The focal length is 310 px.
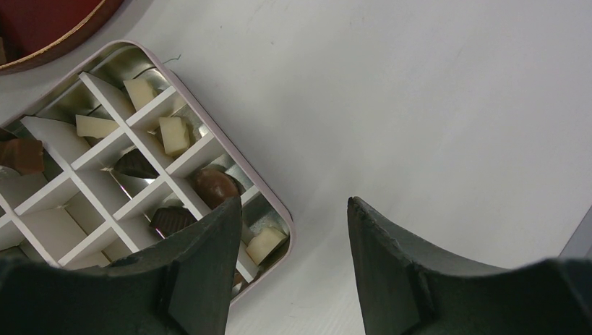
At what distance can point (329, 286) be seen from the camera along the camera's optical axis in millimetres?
259

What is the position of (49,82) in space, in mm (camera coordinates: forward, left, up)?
(251, 199, 69)

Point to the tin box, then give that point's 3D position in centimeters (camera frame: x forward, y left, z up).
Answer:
[274,202], at (19.9, 1.4, -2.3)

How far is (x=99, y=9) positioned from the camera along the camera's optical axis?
23.1 centimetres

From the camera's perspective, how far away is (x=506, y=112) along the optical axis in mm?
268

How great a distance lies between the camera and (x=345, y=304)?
25.9 cm

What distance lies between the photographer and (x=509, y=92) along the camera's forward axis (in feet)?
0.88

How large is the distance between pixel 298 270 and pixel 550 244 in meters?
0.22

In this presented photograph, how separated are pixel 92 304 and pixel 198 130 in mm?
204

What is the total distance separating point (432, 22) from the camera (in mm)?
267

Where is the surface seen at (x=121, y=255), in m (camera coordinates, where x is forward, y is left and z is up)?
(0.242, 0.136, -0.069)

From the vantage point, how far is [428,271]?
0.202ft

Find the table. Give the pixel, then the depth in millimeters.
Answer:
(440, 87), 266 millimeters

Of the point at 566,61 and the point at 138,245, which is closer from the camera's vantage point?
the point at 138,245

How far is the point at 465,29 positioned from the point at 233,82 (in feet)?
0.67

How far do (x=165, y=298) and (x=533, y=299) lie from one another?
0.205 ft

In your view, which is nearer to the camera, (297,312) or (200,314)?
(200,314)

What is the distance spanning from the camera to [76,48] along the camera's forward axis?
0.825 ft

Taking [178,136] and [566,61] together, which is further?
[566,61]
